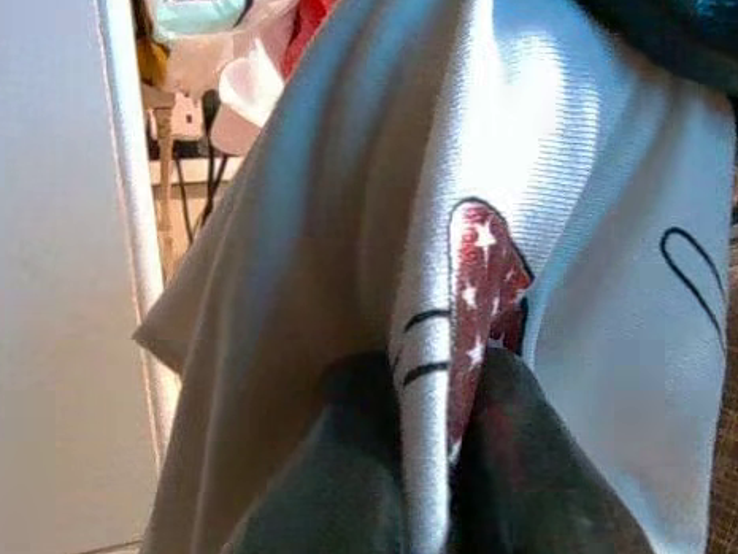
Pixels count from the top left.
Given the point at 599,405 and the point at 64,126, return the one farther from the camera.
point at 64,126
Seen from the camera, which is farther off, the point at 397,291 or the point at 524,342?
point at 524,342
The point at 348,202 and the point at 630,140: distance (cm)? Digits only.
4.8
